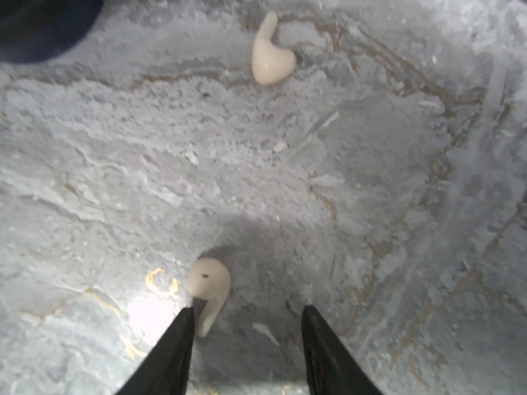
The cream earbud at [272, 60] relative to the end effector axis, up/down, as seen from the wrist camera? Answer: 9.3 centimetres up
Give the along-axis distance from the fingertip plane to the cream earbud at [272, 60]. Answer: 4.6 centimetres
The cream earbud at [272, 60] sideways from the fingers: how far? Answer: 0.8 centimetres to the right
